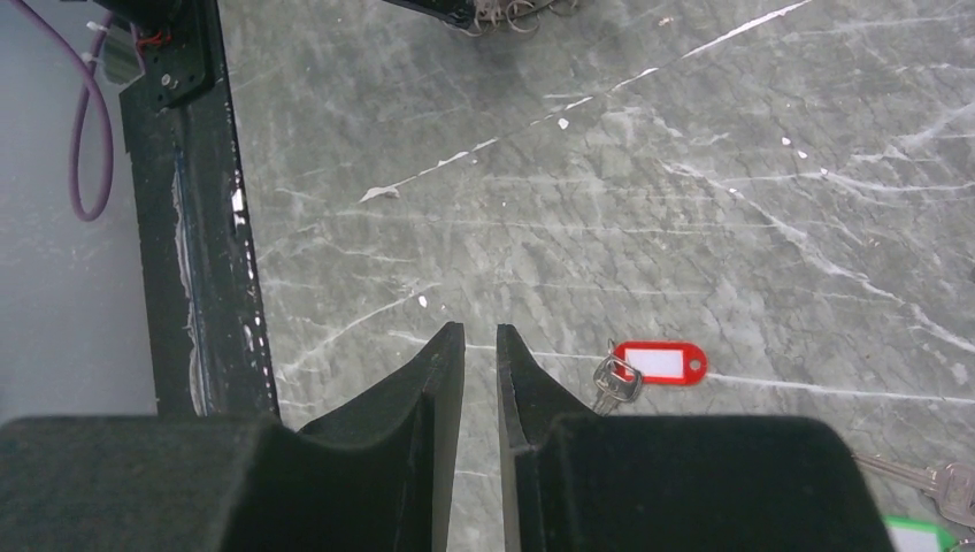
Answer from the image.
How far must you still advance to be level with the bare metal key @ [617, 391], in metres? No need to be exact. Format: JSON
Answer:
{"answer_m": 0.05}
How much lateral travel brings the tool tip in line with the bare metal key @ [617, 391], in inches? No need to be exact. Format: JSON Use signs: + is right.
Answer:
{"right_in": 3}
